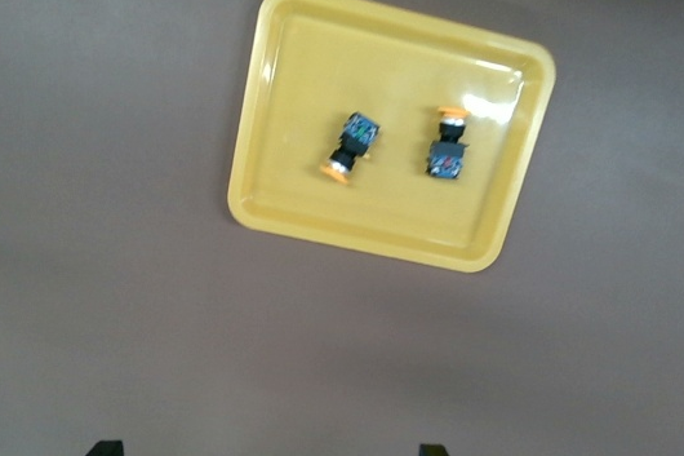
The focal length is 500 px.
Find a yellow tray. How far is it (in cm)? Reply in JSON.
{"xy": [333, 54], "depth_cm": 56.4}
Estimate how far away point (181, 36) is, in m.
0.554
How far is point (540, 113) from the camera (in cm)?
56.5
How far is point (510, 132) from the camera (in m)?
0.591
